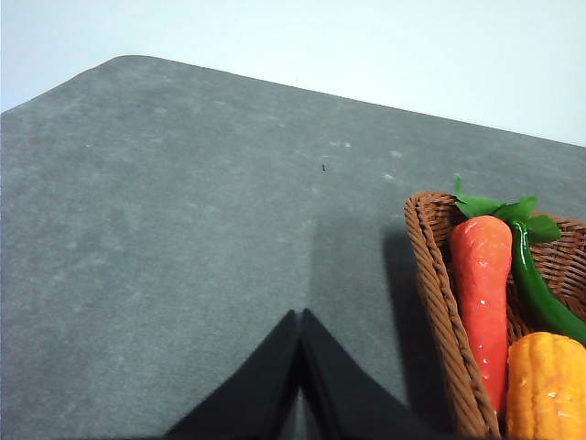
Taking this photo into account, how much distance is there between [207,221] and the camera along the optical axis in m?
0.36

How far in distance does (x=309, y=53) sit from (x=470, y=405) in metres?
0.63

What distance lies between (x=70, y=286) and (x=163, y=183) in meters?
0.14

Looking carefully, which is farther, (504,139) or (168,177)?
(504,139)

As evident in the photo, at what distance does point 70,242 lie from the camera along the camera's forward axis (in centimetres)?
30.6

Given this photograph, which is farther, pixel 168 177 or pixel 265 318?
pixel 168 177

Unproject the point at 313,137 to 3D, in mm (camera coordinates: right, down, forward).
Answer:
(12, -111, 560)

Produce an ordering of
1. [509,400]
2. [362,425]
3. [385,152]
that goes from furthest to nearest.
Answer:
[385,152] → [509,400] → [362,425]

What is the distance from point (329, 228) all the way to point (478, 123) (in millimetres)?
495

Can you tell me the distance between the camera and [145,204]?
361mm

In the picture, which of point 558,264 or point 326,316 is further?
point 558,264

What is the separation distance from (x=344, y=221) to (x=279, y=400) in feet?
1.07

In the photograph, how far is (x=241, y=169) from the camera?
0.45 m

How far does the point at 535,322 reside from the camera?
0.29 m

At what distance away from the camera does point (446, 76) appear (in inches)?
27.78

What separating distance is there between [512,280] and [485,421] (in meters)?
0.17

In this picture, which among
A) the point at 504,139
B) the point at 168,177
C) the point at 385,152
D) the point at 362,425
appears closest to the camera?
the point at 362,425

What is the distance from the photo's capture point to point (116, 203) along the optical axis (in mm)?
355

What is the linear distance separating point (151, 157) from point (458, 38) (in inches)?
20.60

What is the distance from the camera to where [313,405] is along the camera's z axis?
0.09 m

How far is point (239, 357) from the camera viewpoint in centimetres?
25.2

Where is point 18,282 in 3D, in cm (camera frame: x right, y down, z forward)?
(-18.3, 4.0, 26.7)

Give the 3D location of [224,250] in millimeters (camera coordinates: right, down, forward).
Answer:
(-64, 25, 332)
